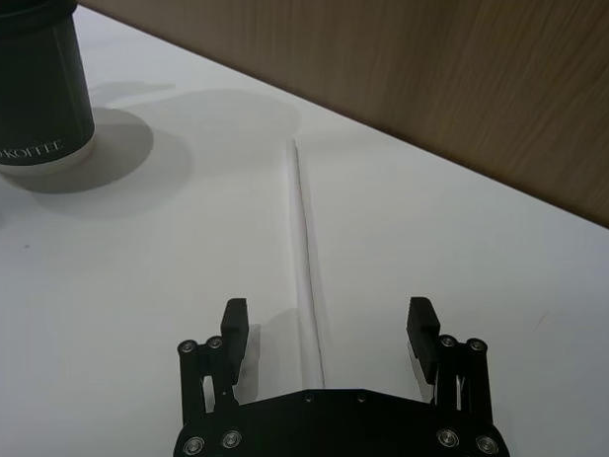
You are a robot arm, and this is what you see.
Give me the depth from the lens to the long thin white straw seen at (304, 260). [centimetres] Approximately 20.8 cm
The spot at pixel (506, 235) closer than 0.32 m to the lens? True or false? True
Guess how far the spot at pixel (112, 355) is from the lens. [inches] Approximately 6.5 in
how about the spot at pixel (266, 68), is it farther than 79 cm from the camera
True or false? False
